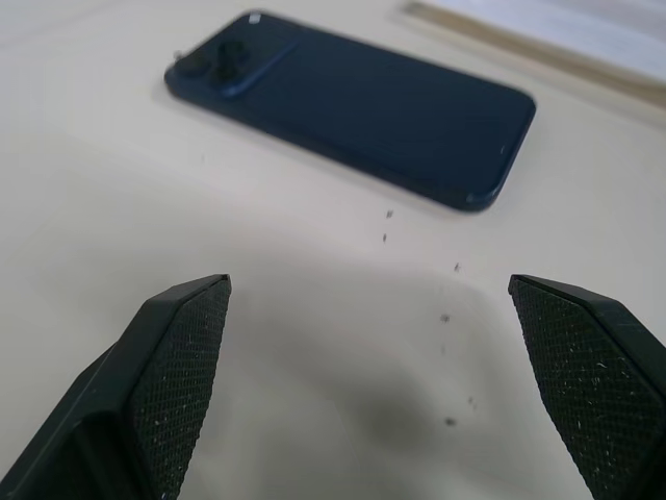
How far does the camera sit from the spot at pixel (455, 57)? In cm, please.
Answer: 21.6
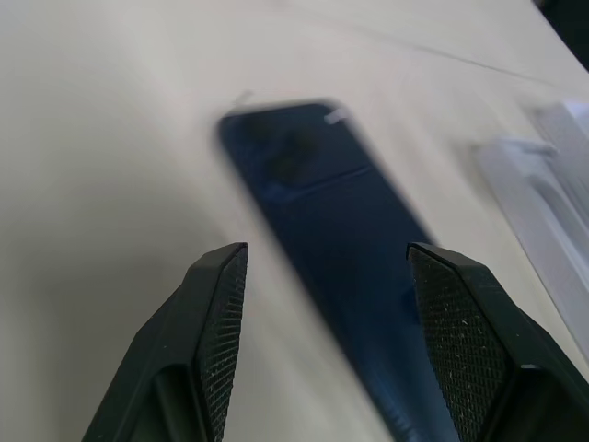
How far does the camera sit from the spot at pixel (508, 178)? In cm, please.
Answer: 24.8
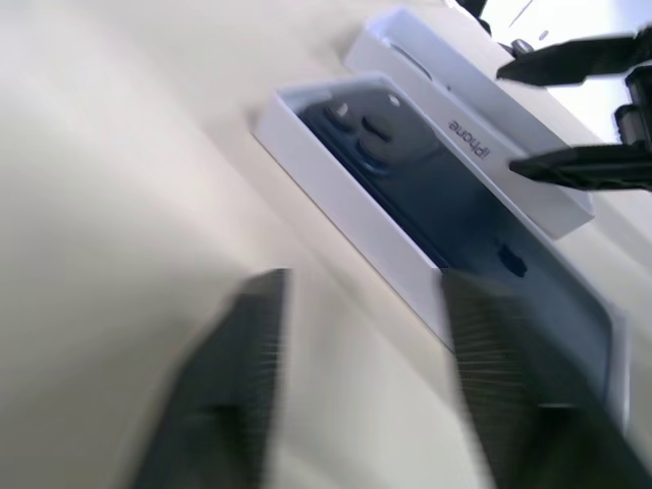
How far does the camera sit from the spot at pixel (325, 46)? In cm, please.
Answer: 27.6
